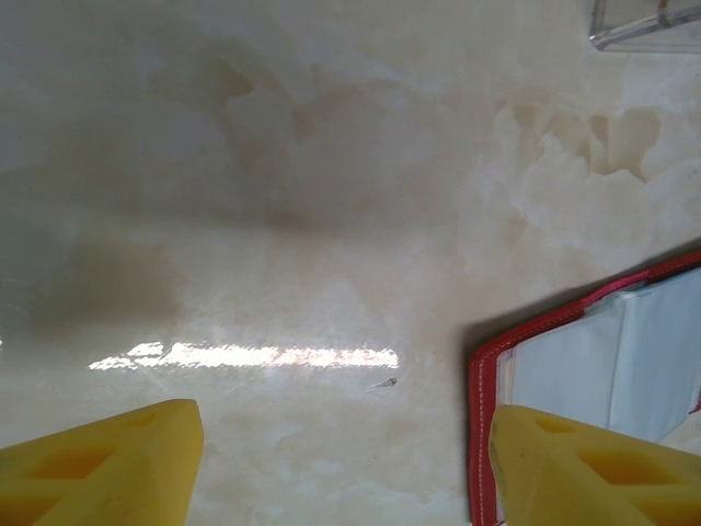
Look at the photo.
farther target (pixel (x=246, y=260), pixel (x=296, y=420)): pixel (x=296, y=420)
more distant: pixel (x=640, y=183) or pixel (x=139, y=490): pixel (x=640, y=183)
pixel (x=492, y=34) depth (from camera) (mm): 129
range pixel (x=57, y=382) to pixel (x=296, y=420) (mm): 71
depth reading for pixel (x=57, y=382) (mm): 112
